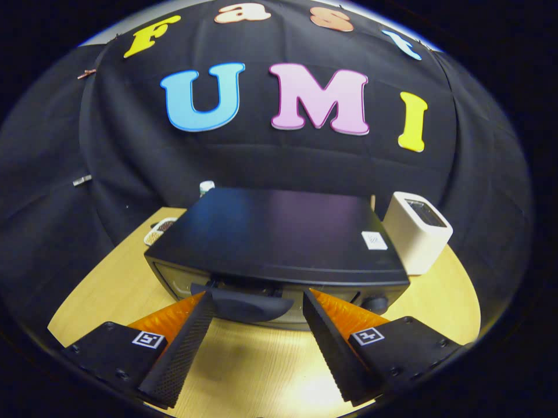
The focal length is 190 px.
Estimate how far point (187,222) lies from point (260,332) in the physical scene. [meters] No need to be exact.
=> My estimate is 0.25 meters.
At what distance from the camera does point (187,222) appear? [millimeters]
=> It's about 265 millimeters away.
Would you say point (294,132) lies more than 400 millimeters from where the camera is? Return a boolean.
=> True
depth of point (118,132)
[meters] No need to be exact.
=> I'd say 0.52 meters.
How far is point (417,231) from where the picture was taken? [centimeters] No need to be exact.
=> 34 centimeters, roughly.
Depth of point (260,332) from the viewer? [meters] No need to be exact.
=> Approximately 0.27 meters.
